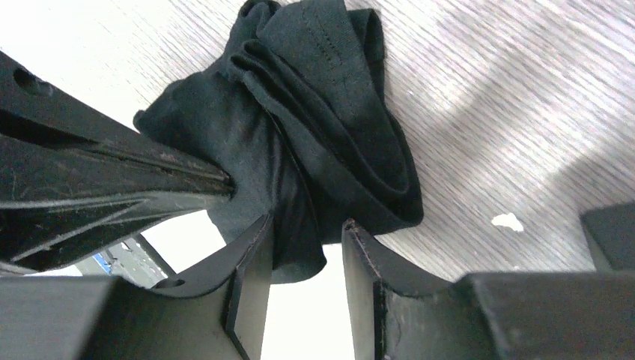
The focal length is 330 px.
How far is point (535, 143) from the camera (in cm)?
11.3
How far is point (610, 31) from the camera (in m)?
0.096
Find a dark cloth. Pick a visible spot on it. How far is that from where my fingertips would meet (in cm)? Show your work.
Where the fingertips would meet: at (306, 223), depth ≈ 14.9 cm
Dark cloth: at (281, 115), depth ≈ 12.7 cm
Ahead = object depth − fingertip depth = 12.7 − 14.9 = -2.2 cm
Right of the fingertips ≈ -1.0 cm
Down from the fingertips ≈ -4.5 cm
Straight-line distance = √(ahead² + right² + down²) = √((-2.2)² + (-1.0)² + (-4.5)²) = 5.1 cm
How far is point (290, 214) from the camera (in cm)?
13.6
